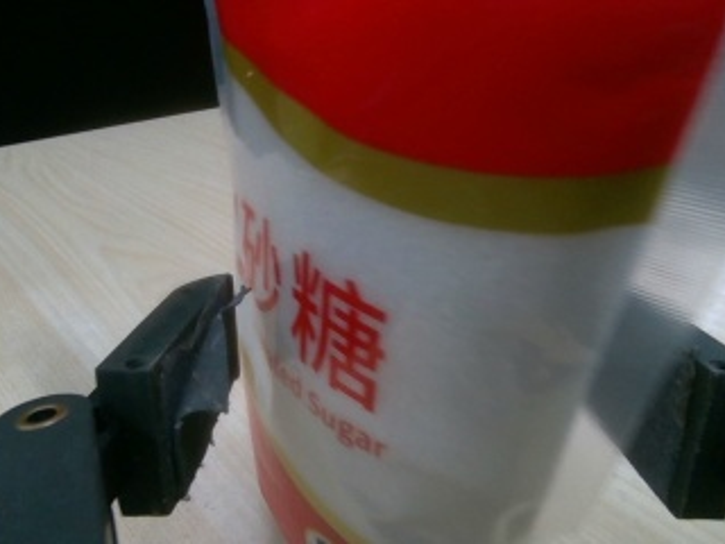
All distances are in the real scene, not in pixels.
- straight-line distance pixel column 168, row 141 to pixel column 71, row 78: 20.5 centimetres
- Euclidean pixel column 220, row 252–pixel column 1, row 137: 44.1 centimetres
- farther object (pixel column 193, row 137 | pixel column 220, row 252): pixel column 193, row 137
